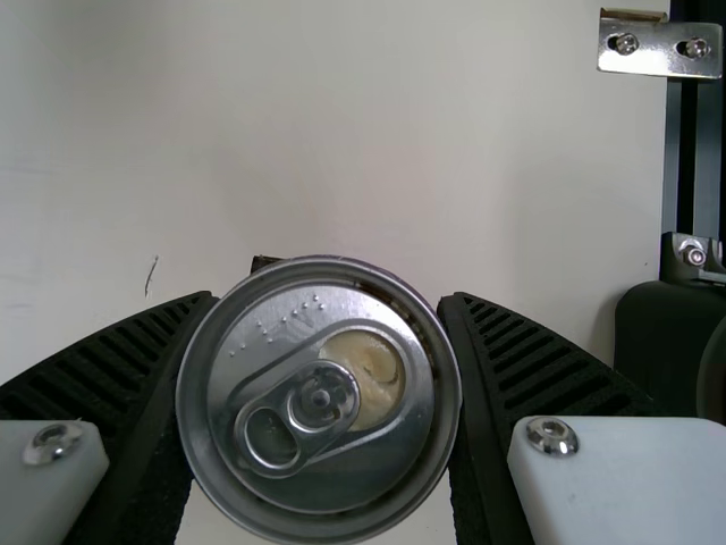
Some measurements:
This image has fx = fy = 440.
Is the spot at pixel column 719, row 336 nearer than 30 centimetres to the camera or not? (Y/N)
Y

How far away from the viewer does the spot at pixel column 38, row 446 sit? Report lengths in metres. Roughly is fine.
0.07 metres

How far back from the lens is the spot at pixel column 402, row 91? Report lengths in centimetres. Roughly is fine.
25 centimetres

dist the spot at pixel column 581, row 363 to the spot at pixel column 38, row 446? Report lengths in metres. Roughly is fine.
0.10 metres

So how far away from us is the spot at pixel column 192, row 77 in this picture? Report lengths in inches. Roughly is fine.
10 inches

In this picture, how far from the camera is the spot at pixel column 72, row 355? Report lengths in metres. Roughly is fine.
0.09 metres

